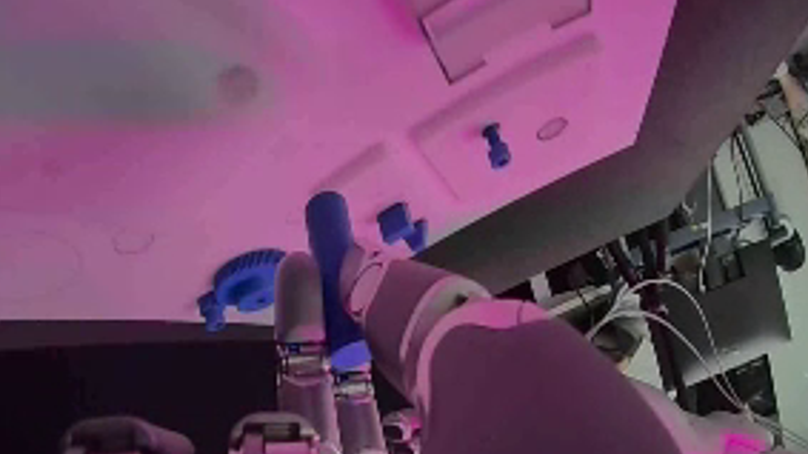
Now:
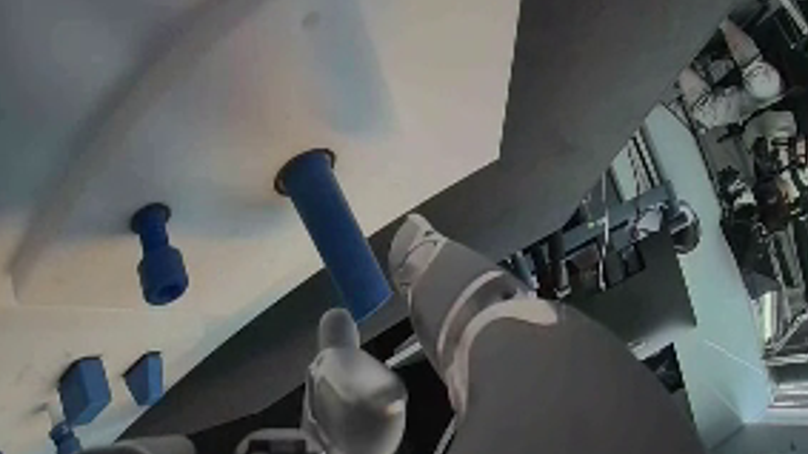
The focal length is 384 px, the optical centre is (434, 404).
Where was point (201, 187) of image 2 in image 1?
[515, 121]
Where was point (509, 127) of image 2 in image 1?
[646, 117]
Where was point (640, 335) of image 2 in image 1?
[736, 341]
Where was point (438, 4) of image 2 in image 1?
[624, 62]
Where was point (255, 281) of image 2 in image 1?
[491, 190]
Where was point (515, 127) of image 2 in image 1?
[649, 119]
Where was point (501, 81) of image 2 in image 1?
[643, 97]
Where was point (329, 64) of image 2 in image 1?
[581, 82]
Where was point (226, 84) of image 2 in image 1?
[549, 81]
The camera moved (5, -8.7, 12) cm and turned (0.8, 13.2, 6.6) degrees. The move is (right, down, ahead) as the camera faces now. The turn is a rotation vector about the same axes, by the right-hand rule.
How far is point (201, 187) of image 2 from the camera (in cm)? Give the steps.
Match in image 1: (515, 121)
Lens distortion: too large to triangulate
Depth by eye ≈ 9.0 cm
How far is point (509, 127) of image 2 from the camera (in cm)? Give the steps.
Match in image 1: (646, 117)
Lens distortion: too large to triangulate
Depth by eye ≈ 19.3 cm
